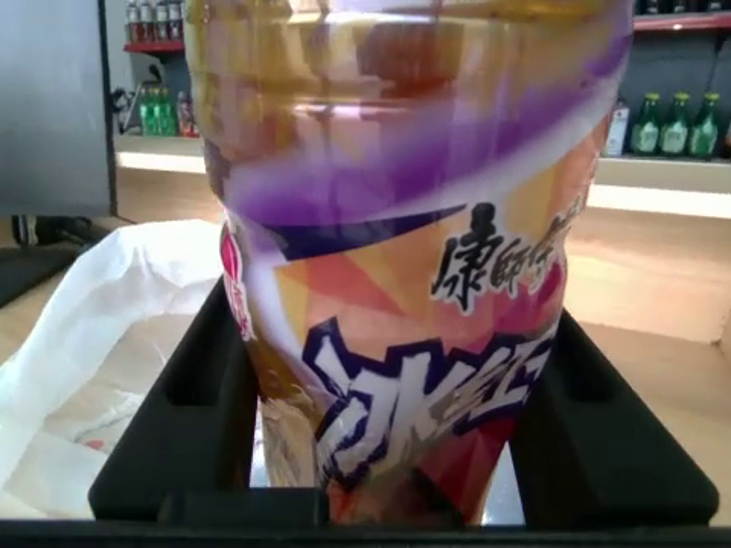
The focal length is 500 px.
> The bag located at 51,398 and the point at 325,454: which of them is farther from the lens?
The bag located at 51,398.
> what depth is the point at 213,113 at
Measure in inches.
2.6 in.
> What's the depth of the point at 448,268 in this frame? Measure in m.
0.068 m.
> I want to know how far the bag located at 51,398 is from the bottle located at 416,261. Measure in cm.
43.2 cm.
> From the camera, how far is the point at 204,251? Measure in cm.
46.7 cm.
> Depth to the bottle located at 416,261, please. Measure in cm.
6.6 cm.
